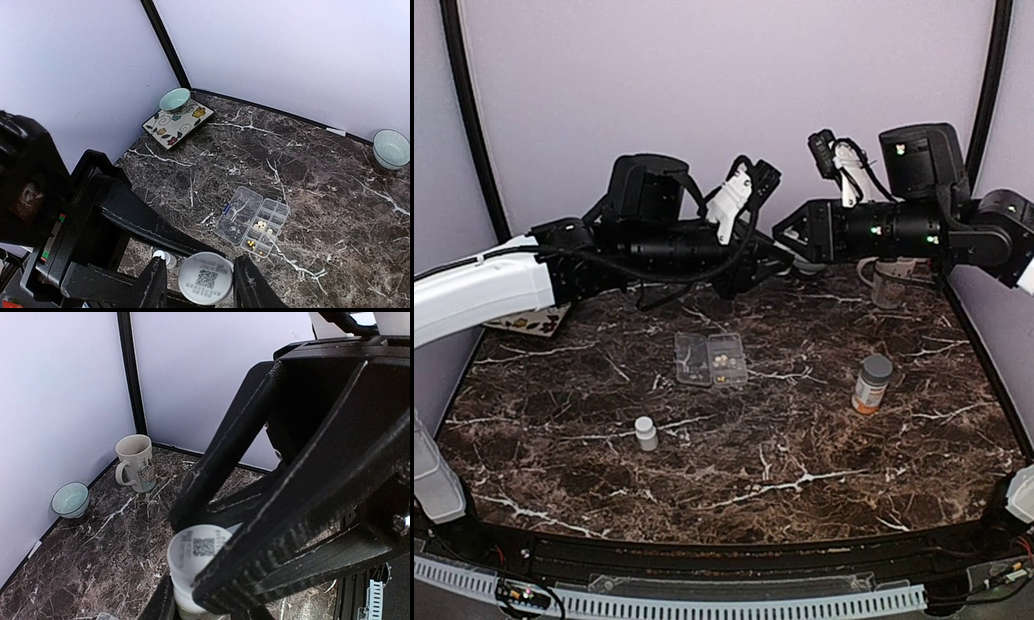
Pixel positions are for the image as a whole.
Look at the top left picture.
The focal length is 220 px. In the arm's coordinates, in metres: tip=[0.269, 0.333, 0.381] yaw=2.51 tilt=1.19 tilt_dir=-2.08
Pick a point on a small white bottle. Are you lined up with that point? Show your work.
Small white bottle: pixel (205, 277)
Where the gripper would land if lowered vertically: (199, 265)
Gap right in the picture ≈ 0.003 m
Gap up in the picture ≈ -0.006 m
Picture right, in the arm's axes = (cos(yaw), sin(yaw)) = (cos(2.51), sin(2.51)) = (-0.807, 0.590)
Picture up, in the arm's axes = (-sin(yaw), cos(yaw)) = (-0.590, -0.807)
Move = gap right · picture right + gap up · picture up = 0.003 · (-0.807, 0.590) + (-0.006) · (-0.590, -0.807) = (0.001, 0.007) m
Goal = tip + move = (0.269, 0.333) + (0.001, 0.007) = (0.270, 0.340) m
Distance to move = √(0.001² + 0.007²) = 0.007 m
Lined up (within 0.02 m)? 0.007 < 0.02, so yes
